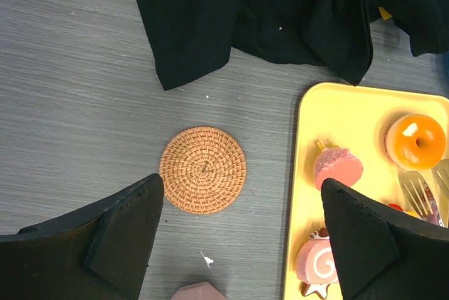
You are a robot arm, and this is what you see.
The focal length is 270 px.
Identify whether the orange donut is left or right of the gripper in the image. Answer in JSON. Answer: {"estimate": "right"}
